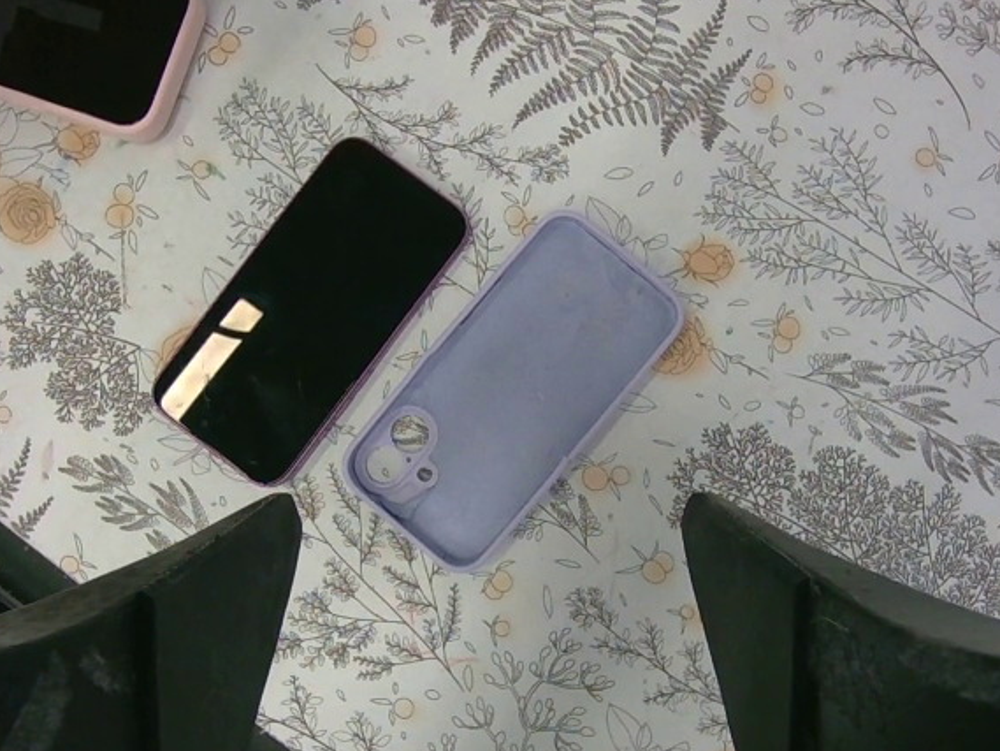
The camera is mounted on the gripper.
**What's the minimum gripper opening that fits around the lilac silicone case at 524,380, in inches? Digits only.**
3.0

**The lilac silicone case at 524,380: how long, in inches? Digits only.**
6.0

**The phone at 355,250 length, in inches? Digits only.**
5.7

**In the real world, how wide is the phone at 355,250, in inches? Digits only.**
2.8

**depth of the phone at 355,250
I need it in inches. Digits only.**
11.6

